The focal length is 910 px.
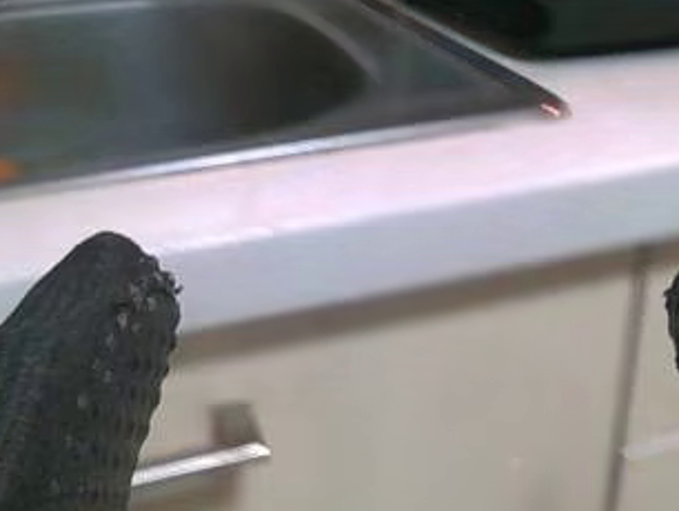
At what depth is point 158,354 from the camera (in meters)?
0.10

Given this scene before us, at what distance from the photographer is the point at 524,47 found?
0.51 metres

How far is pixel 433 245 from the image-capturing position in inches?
13.44

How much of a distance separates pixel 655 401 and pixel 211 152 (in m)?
0.25

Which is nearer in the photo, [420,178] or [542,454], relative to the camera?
[420,178]

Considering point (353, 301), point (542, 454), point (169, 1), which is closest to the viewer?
point (353, 301)

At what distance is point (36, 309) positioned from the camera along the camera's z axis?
0.09 meters

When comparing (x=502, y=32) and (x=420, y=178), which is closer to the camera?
(x=420, y=178)

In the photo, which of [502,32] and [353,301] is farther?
[502,32]

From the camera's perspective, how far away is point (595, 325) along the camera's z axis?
410mm

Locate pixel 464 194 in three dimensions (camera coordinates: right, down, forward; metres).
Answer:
(0.048, -0.023, 0.344)

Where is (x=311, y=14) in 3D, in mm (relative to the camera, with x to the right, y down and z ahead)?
(-20, -171, 635)

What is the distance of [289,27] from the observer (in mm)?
654

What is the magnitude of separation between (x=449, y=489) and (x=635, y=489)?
114 millimetres

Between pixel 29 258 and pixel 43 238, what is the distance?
0.01 metres

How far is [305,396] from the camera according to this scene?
371mm

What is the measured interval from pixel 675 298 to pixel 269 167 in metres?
0.28

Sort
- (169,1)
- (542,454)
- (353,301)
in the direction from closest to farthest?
(353,301), (542,454), (169,1)

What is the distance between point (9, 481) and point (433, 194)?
0.939 ft

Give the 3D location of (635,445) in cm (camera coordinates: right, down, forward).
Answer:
(15.1, 9.7, 45.9)

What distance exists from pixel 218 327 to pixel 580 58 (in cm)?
28.0

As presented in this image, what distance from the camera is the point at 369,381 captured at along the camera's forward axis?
379 mm

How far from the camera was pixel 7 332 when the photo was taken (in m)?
0.08
